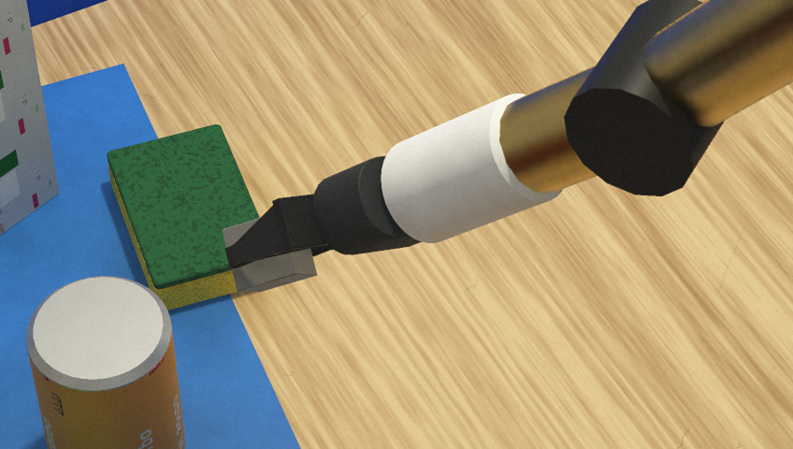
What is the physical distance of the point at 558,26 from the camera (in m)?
1.362

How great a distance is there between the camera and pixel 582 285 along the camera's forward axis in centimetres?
121.9

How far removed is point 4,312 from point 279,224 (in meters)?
0.338

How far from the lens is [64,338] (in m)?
1.051

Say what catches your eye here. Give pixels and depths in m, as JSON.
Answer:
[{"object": "sponge", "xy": [181, 211], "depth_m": 1.217}]

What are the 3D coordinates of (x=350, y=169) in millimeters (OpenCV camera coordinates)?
(-21, -24, 919)

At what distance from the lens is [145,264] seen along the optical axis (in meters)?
1.201

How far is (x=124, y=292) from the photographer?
1071 millimetres

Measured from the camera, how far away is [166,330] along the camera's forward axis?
3.470ft

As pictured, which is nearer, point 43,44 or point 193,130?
point 193,130

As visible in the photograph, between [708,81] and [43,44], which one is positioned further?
[43,44]

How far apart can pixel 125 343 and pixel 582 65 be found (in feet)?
1.379

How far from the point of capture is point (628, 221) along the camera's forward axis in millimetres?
1252

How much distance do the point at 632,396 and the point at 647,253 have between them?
0.106m

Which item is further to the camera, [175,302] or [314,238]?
[175,302]

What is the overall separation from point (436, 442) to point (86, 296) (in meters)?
0.214

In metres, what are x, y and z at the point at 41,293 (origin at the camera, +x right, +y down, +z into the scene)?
(-0.207, 0.040, 1.211)

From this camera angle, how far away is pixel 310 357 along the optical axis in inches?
46.58
